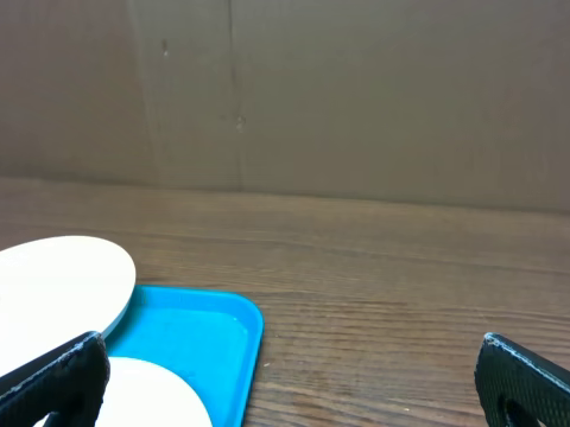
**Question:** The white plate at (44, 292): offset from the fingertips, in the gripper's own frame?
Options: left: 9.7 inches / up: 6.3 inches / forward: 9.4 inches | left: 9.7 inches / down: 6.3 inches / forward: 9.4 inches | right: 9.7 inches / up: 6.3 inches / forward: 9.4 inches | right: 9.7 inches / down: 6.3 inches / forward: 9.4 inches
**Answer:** left: 9.7 inches / down: 6.3 inches / forward: 9.4 inches

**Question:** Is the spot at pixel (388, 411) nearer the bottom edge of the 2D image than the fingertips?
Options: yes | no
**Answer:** yes

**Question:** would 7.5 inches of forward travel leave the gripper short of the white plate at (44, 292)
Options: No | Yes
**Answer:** Yes

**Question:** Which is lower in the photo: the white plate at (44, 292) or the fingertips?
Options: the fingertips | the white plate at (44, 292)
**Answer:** the fingertips

